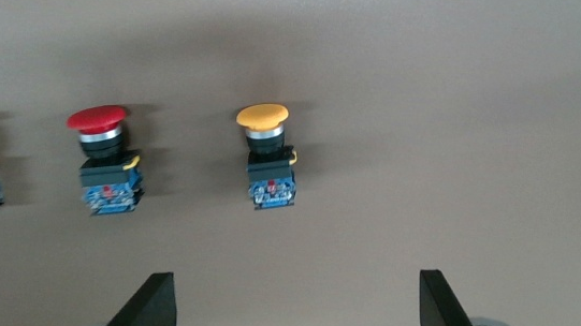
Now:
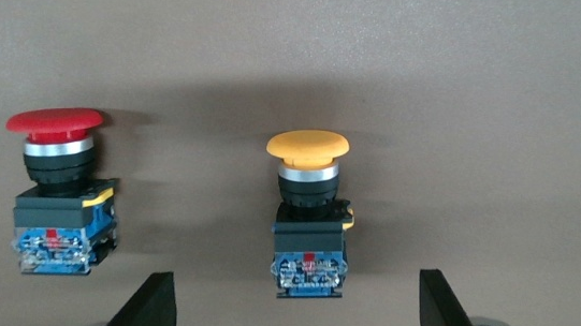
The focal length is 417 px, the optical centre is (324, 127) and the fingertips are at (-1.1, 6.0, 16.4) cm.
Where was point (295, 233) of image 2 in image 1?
[261, 170]
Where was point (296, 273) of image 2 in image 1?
[265, 194]
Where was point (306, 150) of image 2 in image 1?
[262, 120]
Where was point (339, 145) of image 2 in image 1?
[282, 114]
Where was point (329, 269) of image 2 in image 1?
[284, 189]
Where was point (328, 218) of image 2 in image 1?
[280, 158]
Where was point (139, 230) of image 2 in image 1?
[158, 180]
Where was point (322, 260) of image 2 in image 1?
[280, 183]
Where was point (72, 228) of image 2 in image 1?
[119, 183]
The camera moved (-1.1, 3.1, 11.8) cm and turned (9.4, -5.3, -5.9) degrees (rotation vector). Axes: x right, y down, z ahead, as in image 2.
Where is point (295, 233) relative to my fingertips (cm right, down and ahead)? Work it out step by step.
Same point in image 1: (261, 170)
Lens distortion: small
Corrected for the turn = (261, 170) rotated by (-9.4, 5.3, 5.9) degrees = (291, 235)
Shift in x = 291 - 295 = -4 px, too small to triangulate
Depth ≈ 19.7 cm
Right of the camera = (x - centre x) · depth / focal length = (295 - 324) · 19.7 / 417 = -1.4 cm
Down from the camera = (y - centre y) · depth / focal length = (233 - 127) · 19.7 / 417 = 5.0 cm
Offset = (right, down, depth) - fingertips = (-1.4, 5.0, 19.7) - (-1.1, 6.0, 16.4) = (-0.3, -1.0, 3.3) cm
Between the fingers? no
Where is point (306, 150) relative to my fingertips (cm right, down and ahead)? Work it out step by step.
Same point in image 1: (262, 120)
Lens distortion: small
Corrected for the turn = (262, 120) rotated by (-9.4, 5.3, 5.9) degrees = (298, 184)
Shift in y = 184 - 150 = 34 px
Pixels from centre = 184 - 127 = 57 px
Depth = (focal length · move down - pixels from centre · move ahead) / shift = (417 · 3.1 - 57 · 11.8) / 34 = (1292.7 - 672.6) / 34 = 620.1 / 34 = 18.2 cm
Right of the camera = (x - centre x) · depth / focal length = (306 - 324) · 18.2 / 417 = -0.8 cm
Down from the camera = (y - centre y) · depth / focal length = (150 - 127) · 18.2 / 417 = 1.0 cm
Offset = (right, down, depth) - fingertips = (-0.8, 1.0, 18.2) - (-1.1, 6.0, 16.4) = (0.3, -5.0, 1.8) cm
Between the fingers? no
